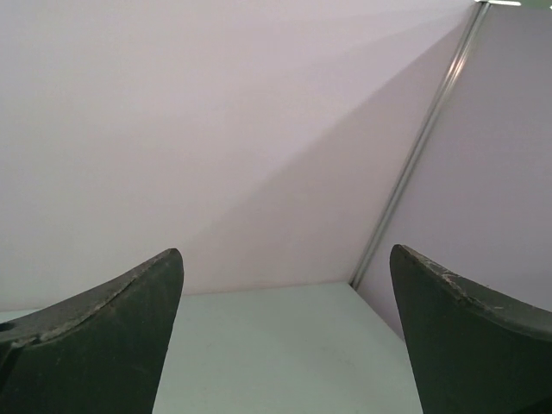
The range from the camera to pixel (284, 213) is 39.6 in.
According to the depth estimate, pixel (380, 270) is 47.8 in from the camera.
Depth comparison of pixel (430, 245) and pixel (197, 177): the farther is pixel (430, 245).
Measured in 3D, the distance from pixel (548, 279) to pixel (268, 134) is 28.1 in.
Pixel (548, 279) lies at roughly 31.7 in from the camera.
